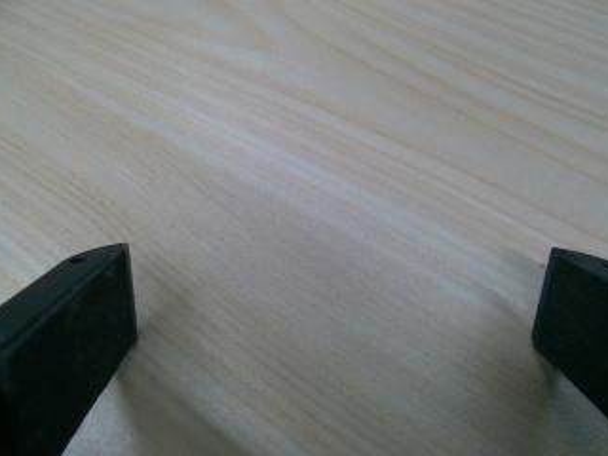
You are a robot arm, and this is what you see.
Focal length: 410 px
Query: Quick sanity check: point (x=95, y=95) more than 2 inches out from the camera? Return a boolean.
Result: True
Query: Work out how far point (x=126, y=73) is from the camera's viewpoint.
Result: Close to 135 millimeters.
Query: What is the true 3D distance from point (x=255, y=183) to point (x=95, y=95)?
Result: Close to 63 millimeters.
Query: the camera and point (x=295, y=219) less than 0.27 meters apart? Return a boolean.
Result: True
